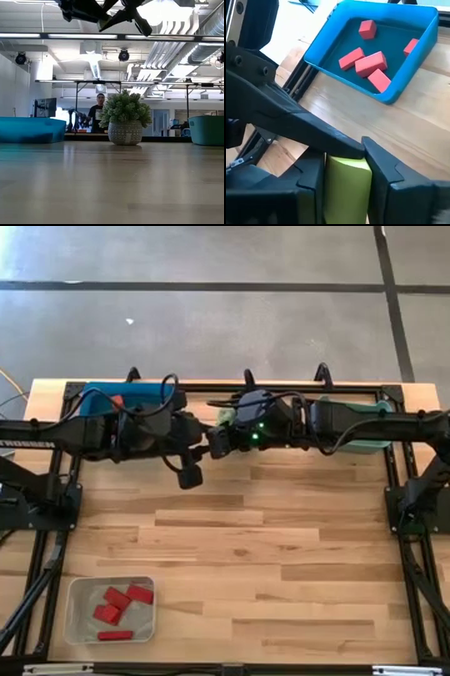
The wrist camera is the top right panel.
Question: Along the viewing direction, how far away is the blocks seen at x=366, y=62? (Unit: m) Tell me briefly.
Answer: From the lens, the blocks seen at x=366, y=62 is about 0.434 metres away.

Question: I'm wondering whether the blocks seen at x=366, y=62 is less wide than 0.061 metres.
Answer: Yes.

Question: How long is the blocks seen at x=366, y=62 physically? (Unit: m) Tell me briefly.
Answer: The longest measurement of the blocks seen at x=366, y=62 is around 0.065 metres.

